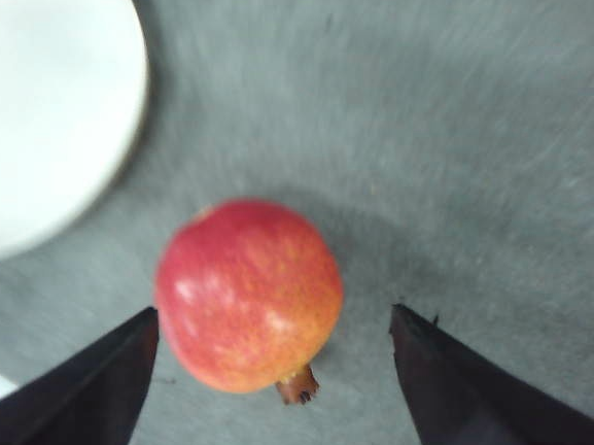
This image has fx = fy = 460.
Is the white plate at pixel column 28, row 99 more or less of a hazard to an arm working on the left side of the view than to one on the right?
more
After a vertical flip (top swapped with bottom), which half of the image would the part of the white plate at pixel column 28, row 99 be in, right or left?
left
